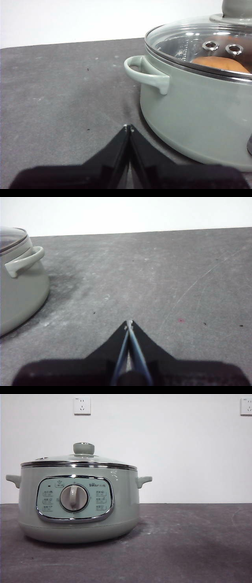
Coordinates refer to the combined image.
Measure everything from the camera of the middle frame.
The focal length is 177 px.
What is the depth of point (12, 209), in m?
0.825
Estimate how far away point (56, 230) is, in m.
0.846
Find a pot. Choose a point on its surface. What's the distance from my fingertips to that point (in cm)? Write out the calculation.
Where the fingertips would meet: at (128, 325), depth ≈ 13.4 cm
Pot: at (19, 287), depth ≈ 29.0 cm
Forward = object depth - fingertip depth = 29.0 - 13.4 = 15.6 cm
Right of the fingertips ≈ -17.7 cm
Down from the fingertips ≈ -3.1 cm
Total distance = √(forward² + right² + down²) = √(15.6² + (-17.7)² + (-3.1)²) = 23.8 cm
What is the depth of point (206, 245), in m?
0.560
